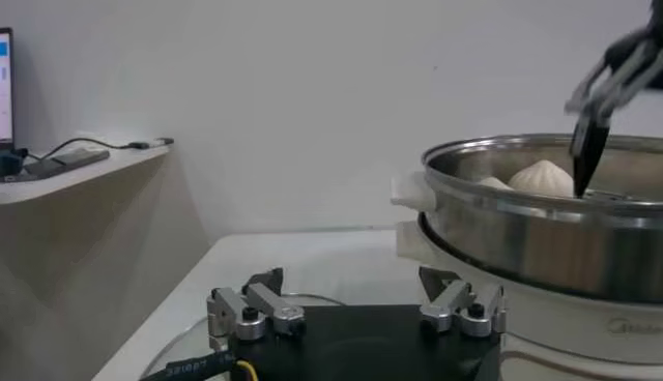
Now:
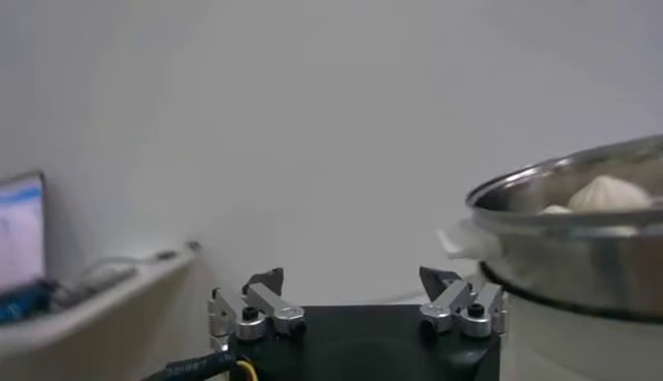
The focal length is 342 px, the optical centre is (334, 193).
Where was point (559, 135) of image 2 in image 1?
[535, 112]
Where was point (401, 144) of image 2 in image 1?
[387, 86]
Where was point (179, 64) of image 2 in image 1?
out of view
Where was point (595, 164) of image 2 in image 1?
[543, 147]
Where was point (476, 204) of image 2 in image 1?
[428, 163]
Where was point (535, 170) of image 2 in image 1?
[491, 141]
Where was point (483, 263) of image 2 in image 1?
[423, 213]
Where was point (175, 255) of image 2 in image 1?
[149, 147]
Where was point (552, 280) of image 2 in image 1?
[467, 238]
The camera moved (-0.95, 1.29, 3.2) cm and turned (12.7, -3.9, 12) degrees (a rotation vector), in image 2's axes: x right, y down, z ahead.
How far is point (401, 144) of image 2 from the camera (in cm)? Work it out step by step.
Match in image 1: (387, 86)
Lens distortion: small
With the camera's turn undone = (387, 86) rotated by (-12.7, 3.9, -12) degrees = (393, 153)
Shift in y = 153 - 144 = 9 px, too small to triangulate
Depth ≈ 64.1 cm
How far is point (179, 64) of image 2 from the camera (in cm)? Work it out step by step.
Match in image 1: out of view, so can't triangulate
Depth ≈ 66.7 cm
